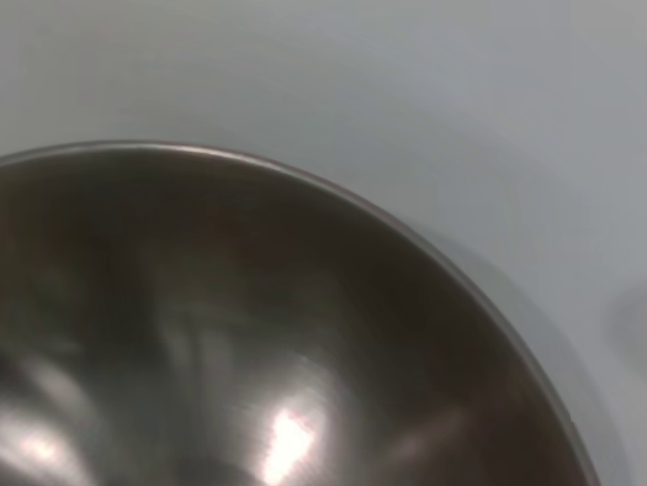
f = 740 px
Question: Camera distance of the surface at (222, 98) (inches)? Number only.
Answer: 11.6

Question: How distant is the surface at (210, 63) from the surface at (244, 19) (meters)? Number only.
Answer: 0.024

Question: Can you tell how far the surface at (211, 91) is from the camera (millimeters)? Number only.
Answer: 295

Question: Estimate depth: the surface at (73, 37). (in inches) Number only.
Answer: 12.0

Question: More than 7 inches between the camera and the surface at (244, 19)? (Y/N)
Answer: Y

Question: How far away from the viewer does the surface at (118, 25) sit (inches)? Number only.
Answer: 12.1

